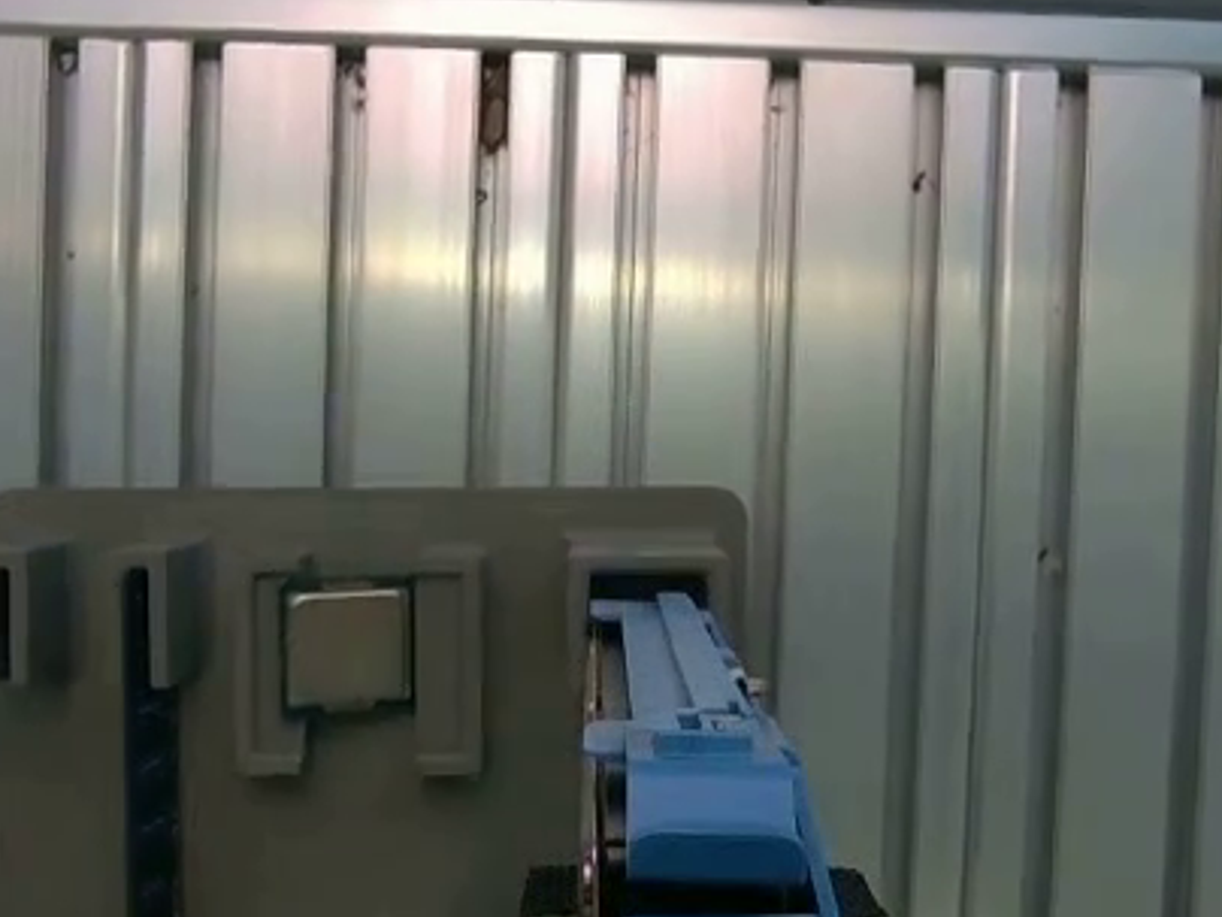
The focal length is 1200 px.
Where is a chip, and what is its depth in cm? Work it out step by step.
Pixel: (349, 652)
Edge pixels: (345, 589), (351, 713)
Apparent size = √((351 − 345)² + (713 − 589)²) = 124 px
Real size ≈ 3.3 cm
Distance = focal length × real size ÷ apparent size = 1200 × 3.3 ÷ 124 = 31.9 cm
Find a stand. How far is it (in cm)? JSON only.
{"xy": [71, 867], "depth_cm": 32.6}
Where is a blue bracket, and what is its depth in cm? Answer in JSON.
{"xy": [706, 854], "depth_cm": 12.0}
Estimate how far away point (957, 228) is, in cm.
33.2
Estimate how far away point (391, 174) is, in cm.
33.1
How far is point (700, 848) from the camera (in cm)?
11.9
